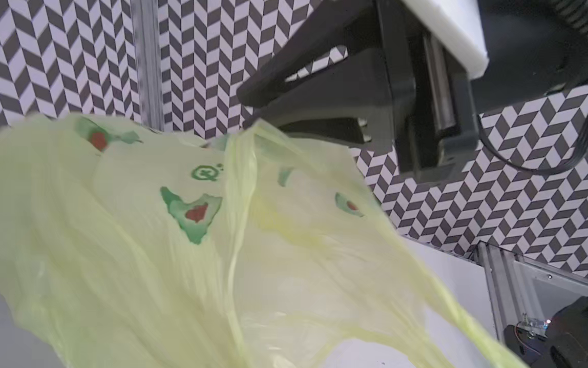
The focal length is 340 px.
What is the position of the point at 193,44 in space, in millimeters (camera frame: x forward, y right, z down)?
(657, -179, -227)

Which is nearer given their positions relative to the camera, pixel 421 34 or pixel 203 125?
pixel 421 34

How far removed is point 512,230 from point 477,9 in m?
0.616

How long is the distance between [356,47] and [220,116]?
0.564 m

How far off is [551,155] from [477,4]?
548 millimetres

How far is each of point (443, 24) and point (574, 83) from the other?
7.6cm

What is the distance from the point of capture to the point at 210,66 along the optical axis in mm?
668

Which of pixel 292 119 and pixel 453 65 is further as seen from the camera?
pixel 292 119

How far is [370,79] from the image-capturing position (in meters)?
0.152

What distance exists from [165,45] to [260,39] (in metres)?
0.187

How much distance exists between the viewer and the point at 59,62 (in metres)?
0.507

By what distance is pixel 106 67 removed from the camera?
0.596 meters

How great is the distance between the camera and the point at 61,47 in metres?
0.506

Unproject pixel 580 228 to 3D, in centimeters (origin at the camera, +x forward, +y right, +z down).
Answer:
(61.3, 50.2, 7.6)

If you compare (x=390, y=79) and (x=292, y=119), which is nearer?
(x=390, y=79)

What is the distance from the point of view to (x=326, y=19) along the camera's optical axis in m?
0.167

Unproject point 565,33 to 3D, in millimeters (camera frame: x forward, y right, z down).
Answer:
(145, 103, -52)

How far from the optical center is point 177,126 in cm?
73.6

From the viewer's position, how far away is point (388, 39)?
14.9 cm

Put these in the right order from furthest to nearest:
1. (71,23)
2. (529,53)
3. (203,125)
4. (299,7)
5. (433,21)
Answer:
(203,125) > (299,7) > (71,23) > (529,53) > (433,21)

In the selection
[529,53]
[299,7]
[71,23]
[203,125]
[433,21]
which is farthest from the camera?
[203,125]

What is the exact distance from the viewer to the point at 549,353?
372 mm

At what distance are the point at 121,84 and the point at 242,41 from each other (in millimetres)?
227
